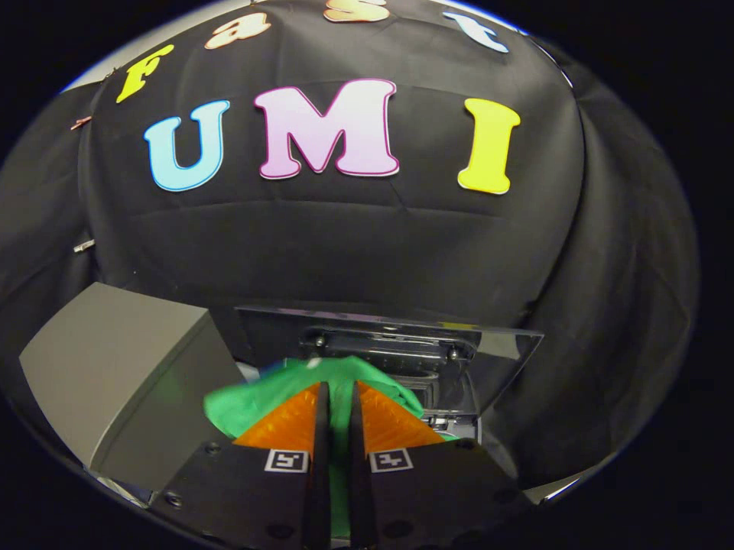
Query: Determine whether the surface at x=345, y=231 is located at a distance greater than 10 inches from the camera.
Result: Yes.
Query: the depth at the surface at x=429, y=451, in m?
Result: It's about 0.062 meters away.
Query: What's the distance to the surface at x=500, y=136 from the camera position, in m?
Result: 0.493 meters, roughly.
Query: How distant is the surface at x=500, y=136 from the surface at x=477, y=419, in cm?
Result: Close to 73.8 centimeters.
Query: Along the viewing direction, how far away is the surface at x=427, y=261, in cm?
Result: About 72.1 centimeters.
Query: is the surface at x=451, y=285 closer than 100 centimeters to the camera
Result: Yes.
